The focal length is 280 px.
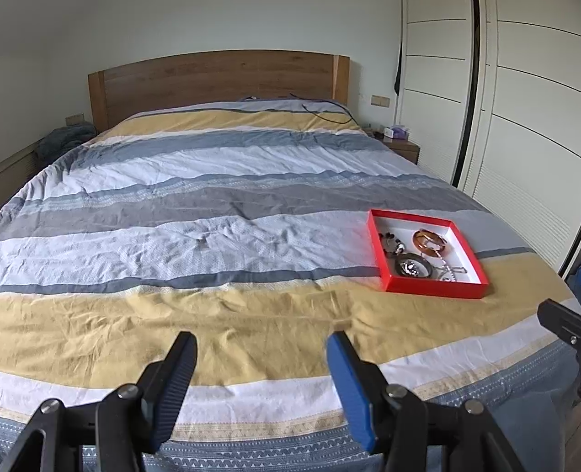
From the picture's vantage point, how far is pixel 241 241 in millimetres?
508

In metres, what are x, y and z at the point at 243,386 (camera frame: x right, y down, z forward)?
(-0.048, 0.161, 0.267)

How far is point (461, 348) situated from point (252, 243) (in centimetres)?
38.9

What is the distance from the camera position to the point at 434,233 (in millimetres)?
556

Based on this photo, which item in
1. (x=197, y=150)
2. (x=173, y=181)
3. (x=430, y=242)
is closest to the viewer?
(x=430, y=242)

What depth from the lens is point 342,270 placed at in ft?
1.487

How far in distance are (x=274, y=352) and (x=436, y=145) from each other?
1898mm

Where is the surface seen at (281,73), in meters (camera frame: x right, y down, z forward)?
(-0.034, -1.128, 1.714)

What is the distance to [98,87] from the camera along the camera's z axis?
141.3 centimetres

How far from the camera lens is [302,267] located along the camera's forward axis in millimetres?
459

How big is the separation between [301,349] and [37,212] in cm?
81.5

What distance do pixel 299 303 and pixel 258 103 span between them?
1.530 metres

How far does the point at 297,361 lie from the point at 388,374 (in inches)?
4.33

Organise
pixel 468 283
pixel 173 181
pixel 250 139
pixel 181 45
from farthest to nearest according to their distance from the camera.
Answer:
pixel 181 45
pixel 250 139
pixel 173 181
pixel 468 283

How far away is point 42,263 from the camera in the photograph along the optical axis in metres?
0.395

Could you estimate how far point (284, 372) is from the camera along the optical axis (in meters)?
0.288

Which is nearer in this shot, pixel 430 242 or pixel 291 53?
pixel 430 242

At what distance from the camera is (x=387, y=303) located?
39.1 cm

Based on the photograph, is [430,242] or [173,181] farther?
[173,181]

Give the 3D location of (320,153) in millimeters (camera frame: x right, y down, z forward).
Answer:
(119, -318, 1048)

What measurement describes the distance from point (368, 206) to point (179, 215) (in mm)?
428

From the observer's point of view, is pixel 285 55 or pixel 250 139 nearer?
pixel 250 139

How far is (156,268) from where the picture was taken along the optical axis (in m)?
0.421
